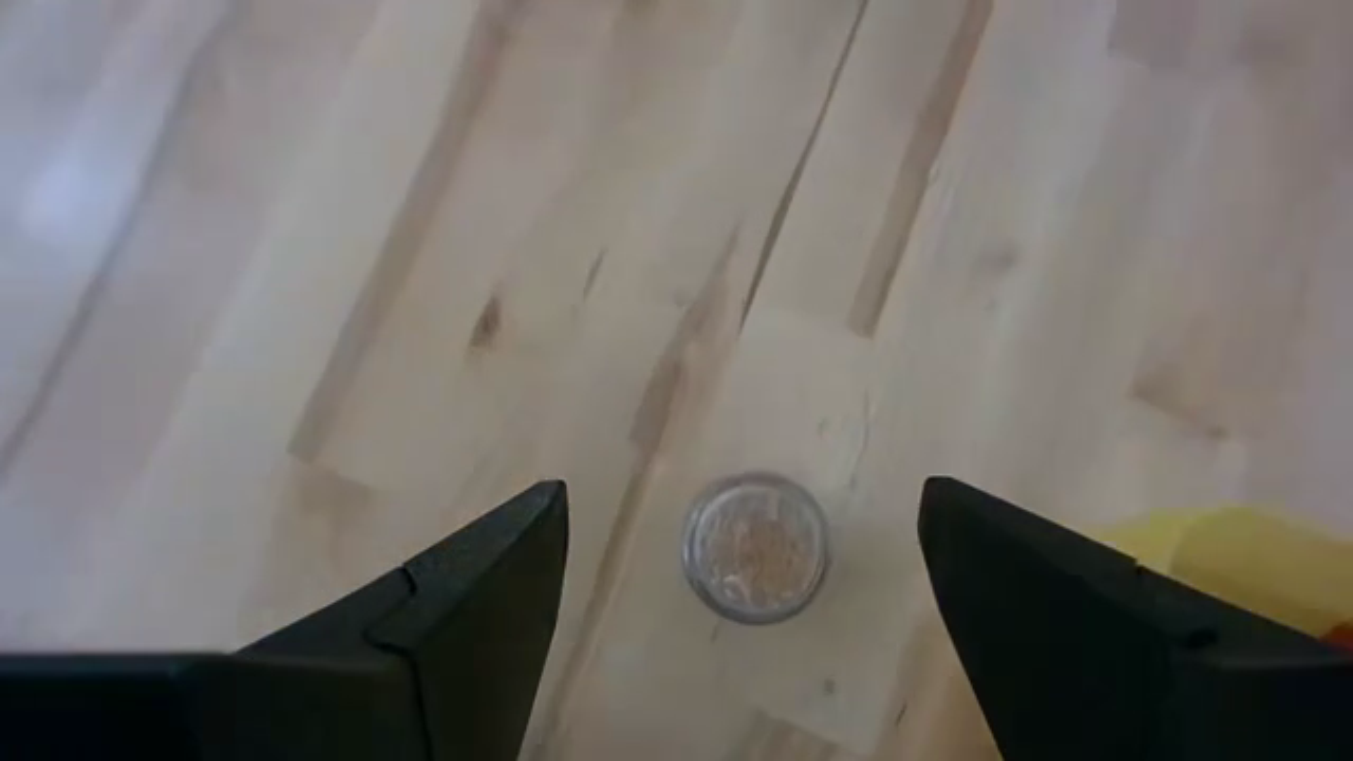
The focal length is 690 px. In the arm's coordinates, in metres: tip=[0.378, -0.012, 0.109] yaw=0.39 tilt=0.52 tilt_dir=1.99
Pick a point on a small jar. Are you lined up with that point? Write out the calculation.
Small jar: pixel (757, 548)
Spot straight below the gripper: (727, 505)
Gap right in the picture ≈ 0.008 m
Gap up in the picture ≈ -0.011 m
Picture right, in the arm's axes = (cos(yaw), sin(yaw)) = (cos(0.39), sin(0.39)) = (0.925, 0.380)
Picture up, in the arm's axes = (-sin(yaw), cos(yaw)) = (-0.380, 0.925)
Move = gap right × picture right + gap up × picture up = 0.008 × (0.925, 0.380) + (-0.011) × (-0.380, 0.925) = (0.012, -0.007) m
New position = tip + move = (0.378, -0.012) + (0.012, -0.007) = (0.390, -0.019) m
Distance to move = √(0.012² + (-0.007)²) = 0.014 m
Lined up (within 0.02 m)? 0.014 < 0.02, so yes
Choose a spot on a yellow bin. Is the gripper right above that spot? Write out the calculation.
Yellow bin: pixel (1269, 554)
Spot straight below the gripper: (727, 505)
Gap right in the picture ≈ 0.129 m
Gap up in the picture ≈ -0.012 m
Picture right, in the arm's axes = (cos(yaw), sin(yaw)) = (cos(0.39), sin(0.39)) = (0.925, 0.380)
Picture up, in the arm's axes = (-sin(yaw), cos(yaw)) = (-0.380, 0.925)
Move = gap right × picture right + gap up × picture up = 0.129 × (0.925, 0.380) + (-0.012) × (-0.380, 0.925) = (0.124, 0.038) m
New position = tip + move = (0.378, -0.012) + (0.124, 0.038) = (0.502, 0.026) m
Distance to move = √(0.124² + 0.038²) = 0.130 m
Lined up (within 0.02 m)? 0.130 ≥ 0.02, so no
